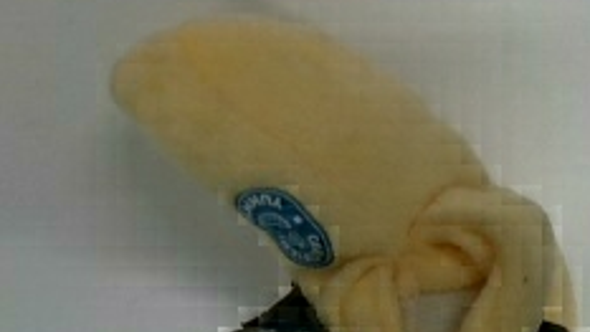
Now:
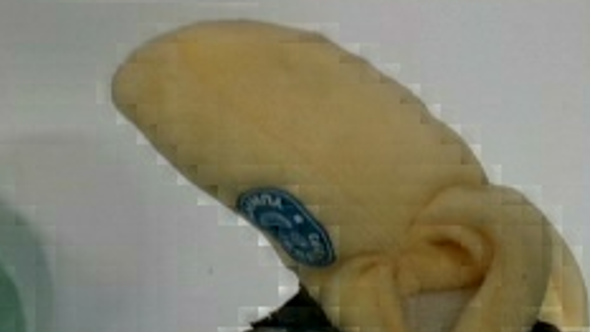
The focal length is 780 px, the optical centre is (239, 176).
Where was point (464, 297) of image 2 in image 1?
moved
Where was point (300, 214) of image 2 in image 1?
moved
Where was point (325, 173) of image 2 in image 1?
moved
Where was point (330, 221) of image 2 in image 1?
moved
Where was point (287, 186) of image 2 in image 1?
moved
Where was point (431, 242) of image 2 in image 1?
moved
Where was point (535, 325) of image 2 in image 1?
on the gripper
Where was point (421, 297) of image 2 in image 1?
moved
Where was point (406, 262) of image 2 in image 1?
moved
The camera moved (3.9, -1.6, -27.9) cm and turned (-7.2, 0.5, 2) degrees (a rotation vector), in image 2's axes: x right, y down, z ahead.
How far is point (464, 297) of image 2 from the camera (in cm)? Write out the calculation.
Same point in image 1: it moved, so can't triangulate
Estimated depth: about 14.4 cm
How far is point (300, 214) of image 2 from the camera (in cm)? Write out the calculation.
Same point in image 1: it moved, so can't triangulate
Estimated depth: about 14.8 cm
